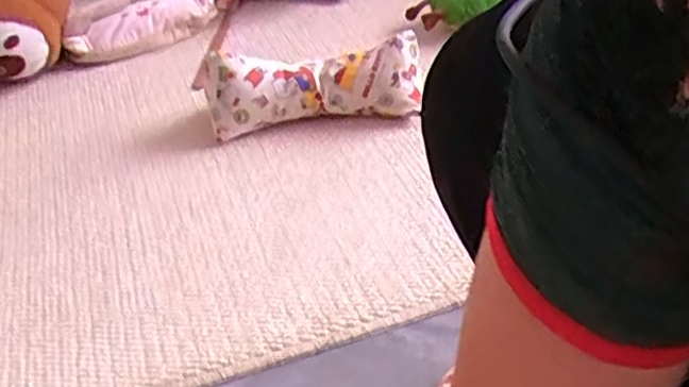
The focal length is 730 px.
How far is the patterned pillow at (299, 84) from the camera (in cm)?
104.8
